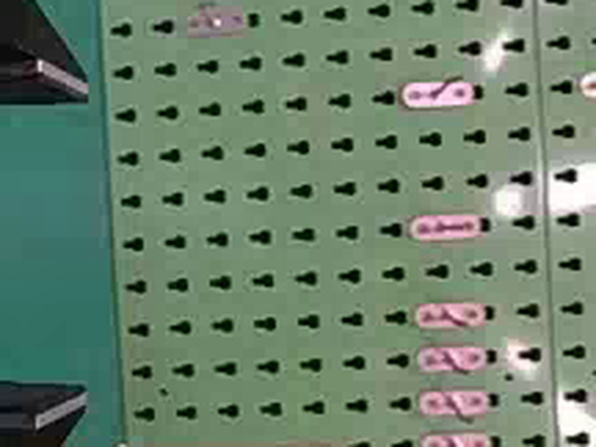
measured depth of the surface at 415,103 = 70.0 cm.
viewer distance to the surface at 304,106 = 72.4 cm.
Distance (the surface at 304,106, the surface at 213,222) = 17.8 cm.
3D dist the surface at 139,291 to the surface at 489,75 = 49.9 cm.
sensor-to-surface at 142,291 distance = 75.4 cm.
viewer distance to the surface at 213,222 = 73.0 cm.
